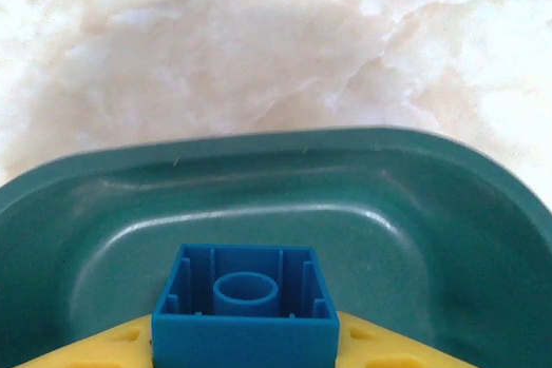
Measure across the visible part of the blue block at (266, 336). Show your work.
Physical size ~ 3.0 cm
Edges: (153, 336), (338, 336)
Apparent size = 338 - 153 = 185 px
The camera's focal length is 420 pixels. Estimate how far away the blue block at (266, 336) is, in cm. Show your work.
Depth = focal length * physical size / apparent size = 420 * 3.0 / 185 = 6.8 cm
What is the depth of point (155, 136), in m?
0.17
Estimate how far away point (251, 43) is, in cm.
17.4
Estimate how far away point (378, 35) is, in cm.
17.3
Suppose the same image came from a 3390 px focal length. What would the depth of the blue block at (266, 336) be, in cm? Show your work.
Depth = focal length * physical size / apparent size = 3390 * 3.0 / 185 = 55.0 cm
